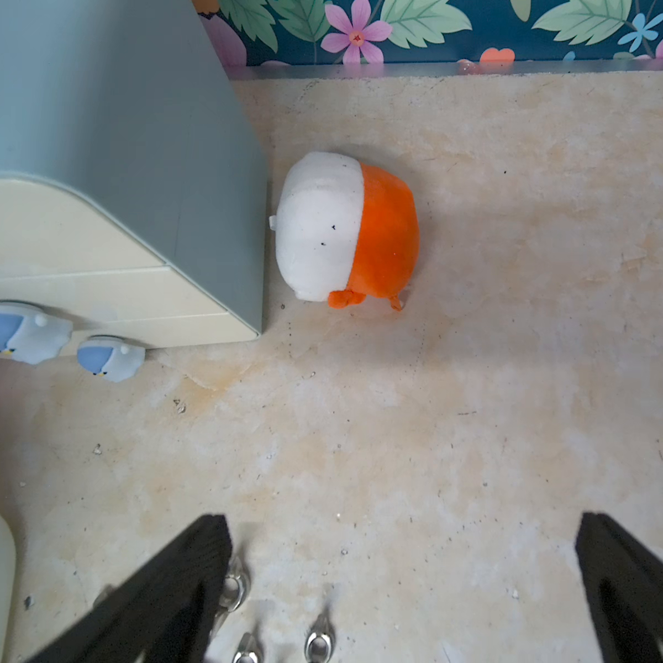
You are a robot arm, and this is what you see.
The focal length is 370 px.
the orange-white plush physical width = 9 cm
